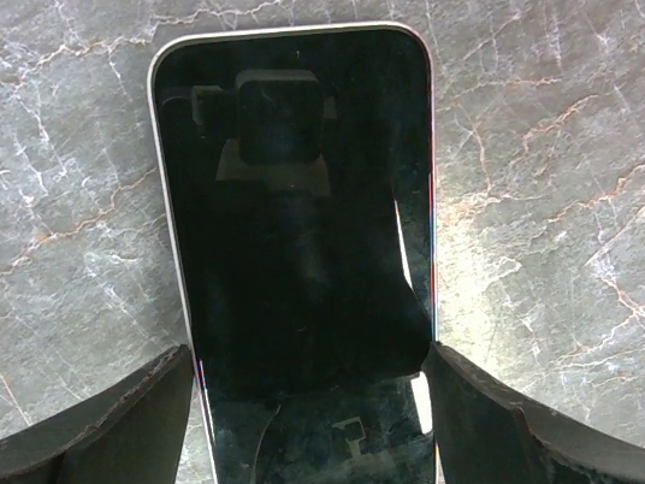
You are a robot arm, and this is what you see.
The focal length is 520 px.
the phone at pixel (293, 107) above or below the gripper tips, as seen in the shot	above
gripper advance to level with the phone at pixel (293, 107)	0.040 m
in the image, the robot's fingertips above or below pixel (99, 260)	below
